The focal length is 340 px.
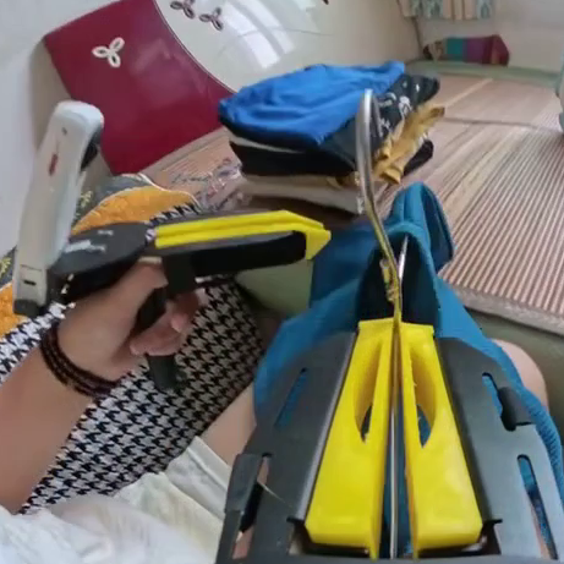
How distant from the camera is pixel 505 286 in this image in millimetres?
366

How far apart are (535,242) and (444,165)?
0.961ft

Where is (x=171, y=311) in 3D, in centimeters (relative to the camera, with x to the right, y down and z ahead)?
(-7.0, 1.6, 21.7)

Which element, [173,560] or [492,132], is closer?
[173,560]

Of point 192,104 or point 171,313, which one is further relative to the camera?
point 192,104

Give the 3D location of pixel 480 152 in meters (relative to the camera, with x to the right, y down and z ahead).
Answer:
(0.403, -0.300, 0.635)

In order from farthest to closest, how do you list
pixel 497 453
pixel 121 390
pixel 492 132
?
pixel 492 132 > pixel 121 390 > pixel 497 453

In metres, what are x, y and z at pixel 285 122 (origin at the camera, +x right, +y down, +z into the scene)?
(-0.007, -0.245, 0.522)

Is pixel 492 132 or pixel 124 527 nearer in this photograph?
pixel 124 527

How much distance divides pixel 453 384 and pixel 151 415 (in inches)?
25.42

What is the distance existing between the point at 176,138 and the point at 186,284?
89.9 centimetres

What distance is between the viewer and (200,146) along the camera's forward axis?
0.990m

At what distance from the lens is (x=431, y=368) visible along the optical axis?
0.283 ft

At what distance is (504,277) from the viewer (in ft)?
1.239

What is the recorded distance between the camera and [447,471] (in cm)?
5.7

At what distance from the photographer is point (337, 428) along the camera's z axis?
0.246ft

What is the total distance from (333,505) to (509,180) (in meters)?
0.659

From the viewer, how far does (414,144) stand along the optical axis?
572mm

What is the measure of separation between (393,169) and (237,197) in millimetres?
374

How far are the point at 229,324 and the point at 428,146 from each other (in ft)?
1.776

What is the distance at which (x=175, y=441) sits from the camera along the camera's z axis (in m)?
0.649

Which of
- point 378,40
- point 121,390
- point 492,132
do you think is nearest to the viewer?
point 121,390

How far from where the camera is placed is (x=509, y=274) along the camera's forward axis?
14.85 inches
